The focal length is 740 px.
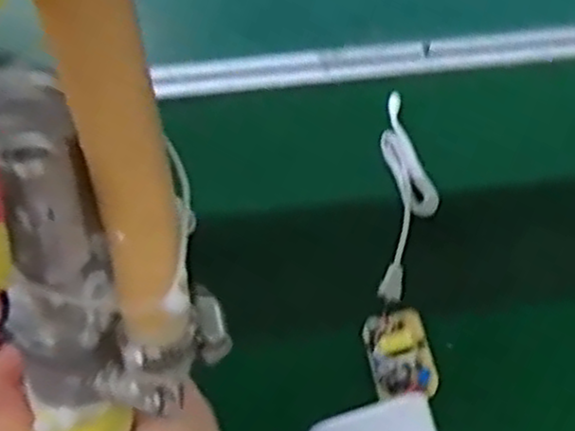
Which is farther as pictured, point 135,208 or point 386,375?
point 386,375

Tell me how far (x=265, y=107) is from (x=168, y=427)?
39.2 centimetres

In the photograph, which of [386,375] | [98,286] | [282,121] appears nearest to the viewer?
[98,286]

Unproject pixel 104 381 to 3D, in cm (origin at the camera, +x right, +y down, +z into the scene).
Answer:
(-4.9, 4.6, 21.6)

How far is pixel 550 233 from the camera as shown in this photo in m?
0.548

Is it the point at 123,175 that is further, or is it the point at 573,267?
the point at 573,267

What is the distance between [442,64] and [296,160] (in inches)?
6.37

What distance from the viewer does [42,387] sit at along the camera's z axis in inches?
8.74

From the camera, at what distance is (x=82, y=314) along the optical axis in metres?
0.184

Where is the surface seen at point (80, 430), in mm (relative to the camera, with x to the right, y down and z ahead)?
(-58, 61, 224)

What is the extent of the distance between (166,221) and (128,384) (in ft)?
0.210

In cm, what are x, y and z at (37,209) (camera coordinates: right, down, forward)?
(-5.0, -0.1, 16.0)

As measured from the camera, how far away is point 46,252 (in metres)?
0.168

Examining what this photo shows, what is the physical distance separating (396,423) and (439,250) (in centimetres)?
17.4

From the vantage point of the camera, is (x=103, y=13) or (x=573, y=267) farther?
(x=573, y=267)

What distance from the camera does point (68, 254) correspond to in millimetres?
171

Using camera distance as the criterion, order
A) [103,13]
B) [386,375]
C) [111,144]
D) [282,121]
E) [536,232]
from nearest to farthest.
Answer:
[103,13]
[111,144]
[386,375]
[536,232]
[282,121]

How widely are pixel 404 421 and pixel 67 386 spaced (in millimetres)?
231

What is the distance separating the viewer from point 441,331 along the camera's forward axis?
548 millimetres

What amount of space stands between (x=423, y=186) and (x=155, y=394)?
0.370 meters

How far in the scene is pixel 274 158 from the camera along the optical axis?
23.85 inches

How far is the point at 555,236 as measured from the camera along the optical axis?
1.800 ft

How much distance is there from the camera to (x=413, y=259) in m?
0.539
